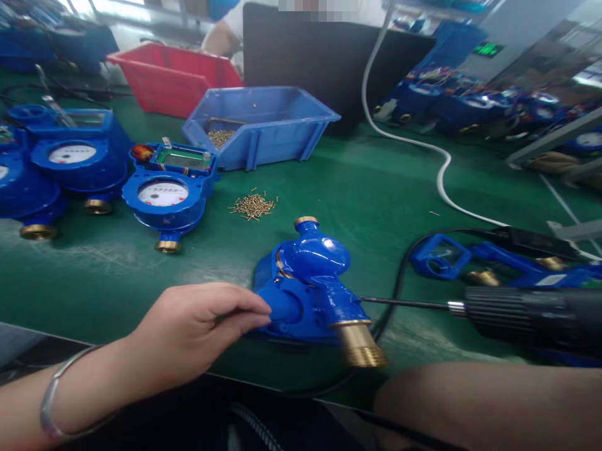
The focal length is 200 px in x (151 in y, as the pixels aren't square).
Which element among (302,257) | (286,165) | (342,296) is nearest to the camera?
(342,296)

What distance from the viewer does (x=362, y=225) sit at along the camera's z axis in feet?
1.320

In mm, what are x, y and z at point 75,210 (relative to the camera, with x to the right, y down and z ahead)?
(-335, -31, 234)

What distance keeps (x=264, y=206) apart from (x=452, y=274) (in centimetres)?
33.4

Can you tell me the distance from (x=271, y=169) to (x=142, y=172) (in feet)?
0.887

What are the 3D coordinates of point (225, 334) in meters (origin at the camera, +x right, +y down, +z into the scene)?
(-0.050, 0.097, 0.125)

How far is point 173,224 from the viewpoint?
235 millimetres

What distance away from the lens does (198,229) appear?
29.7 cm

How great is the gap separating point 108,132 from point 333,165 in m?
0.448

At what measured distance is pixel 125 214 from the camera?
0.263 meters

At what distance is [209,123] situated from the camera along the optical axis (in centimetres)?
37.8

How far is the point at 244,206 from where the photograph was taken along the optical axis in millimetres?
341

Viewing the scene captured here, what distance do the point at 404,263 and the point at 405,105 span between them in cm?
65.3

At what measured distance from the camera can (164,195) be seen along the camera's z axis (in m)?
0.217

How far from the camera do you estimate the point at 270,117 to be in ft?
1.480

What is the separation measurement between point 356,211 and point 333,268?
0.228m

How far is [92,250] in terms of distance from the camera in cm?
22.4

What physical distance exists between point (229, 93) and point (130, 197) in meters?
0.339

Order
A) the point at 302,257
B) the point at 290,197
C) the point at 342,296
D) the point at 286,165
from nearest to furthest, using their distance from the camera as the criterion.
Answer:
the point at 342,296 → the point at 302,257 → the point at 290,197 → the point at 286,165

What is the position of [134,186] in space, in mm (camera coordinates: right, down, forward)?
(-186, -59, 191)

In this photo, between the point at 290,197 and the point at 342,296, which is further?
the point at 290,197

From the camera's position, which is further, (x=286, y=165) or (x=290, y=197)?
(x=286, y=165)

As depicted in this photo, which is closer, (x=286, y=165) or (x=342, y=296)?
(x=342, y=296)
